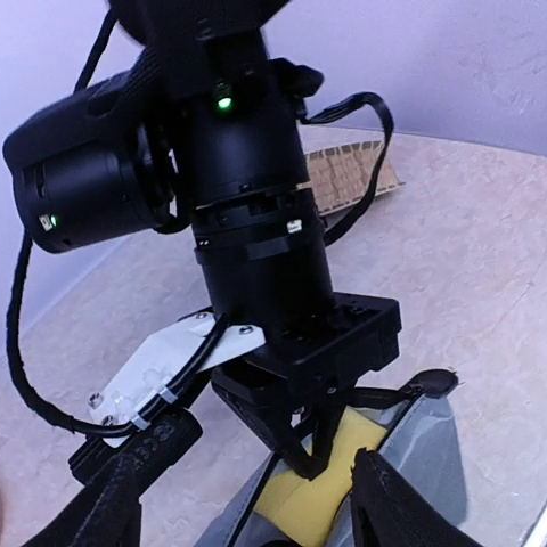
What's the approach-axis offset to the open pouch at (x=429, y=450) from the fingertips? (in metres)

0.061 m

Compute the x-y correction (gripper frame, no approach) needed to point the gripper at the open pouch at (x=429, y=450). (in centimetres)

right by 10.0 cm and down by 7.8 cm

